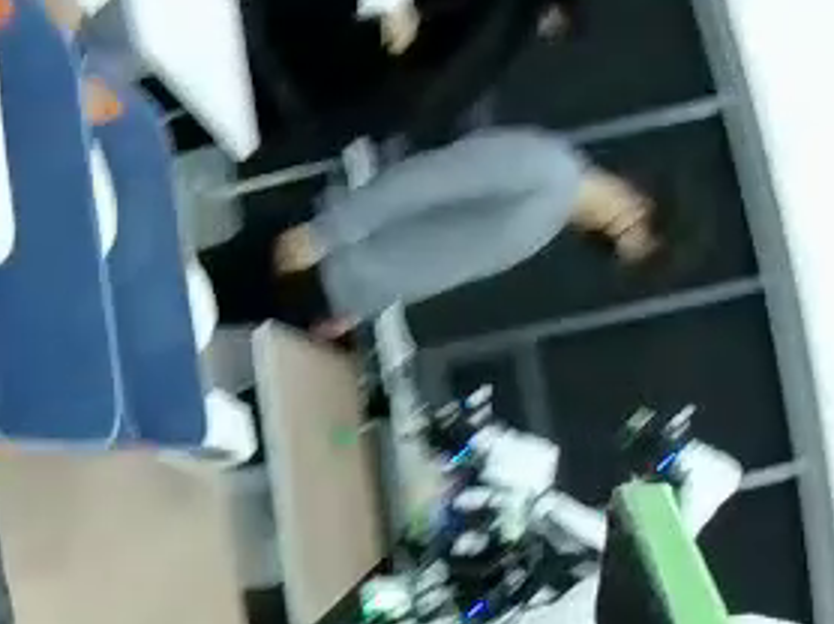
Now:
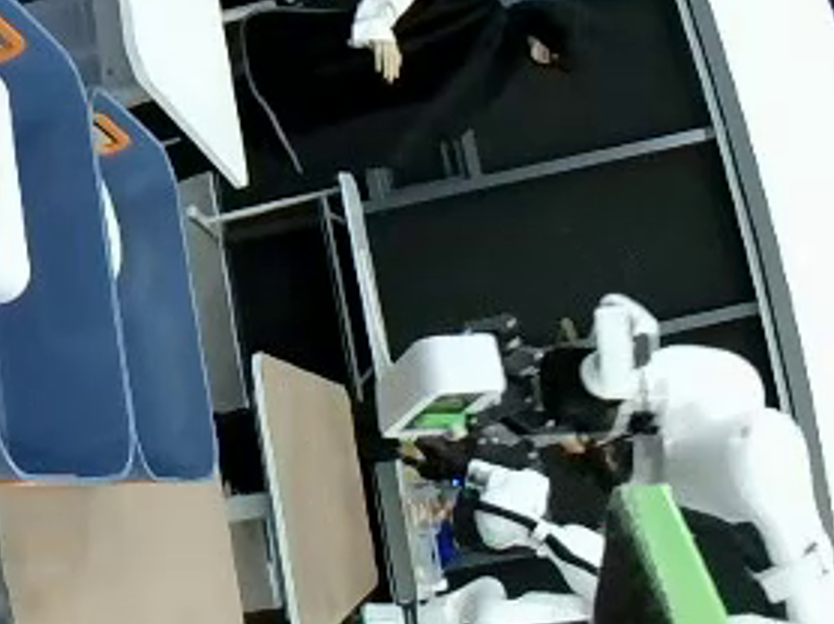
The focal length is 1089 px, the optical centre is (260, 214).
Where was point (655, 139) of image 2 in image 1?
[664, 108]
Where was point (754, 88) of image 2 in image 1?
[766, 59]
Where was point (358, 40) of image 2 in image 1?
[364, 12]
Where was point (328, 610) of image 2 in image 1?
[328, 586]
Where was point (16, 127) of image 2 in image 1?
[3, 92]
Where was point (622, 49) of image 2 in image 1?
[633, 17]
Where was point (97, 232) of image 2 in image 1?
[85, 197]
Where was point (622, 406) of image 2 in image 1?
moved
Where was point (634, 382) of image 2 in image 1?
moved
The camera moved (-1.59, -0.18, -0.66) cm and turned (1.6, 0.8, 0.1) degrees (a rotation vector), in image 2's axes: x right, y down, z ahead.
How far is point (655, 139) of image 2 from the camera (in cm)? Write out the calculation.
Same point in image 1: (664, 108)
Lens distortion: too large to triangulate
Estimated depth ≈ 379.4 cm
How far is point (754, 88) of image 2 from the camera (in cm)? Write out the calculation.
Same point in image 1: (766, 59)
Lens distortion: too large to triangulate
Estimated depth ≈ 370.1 cm
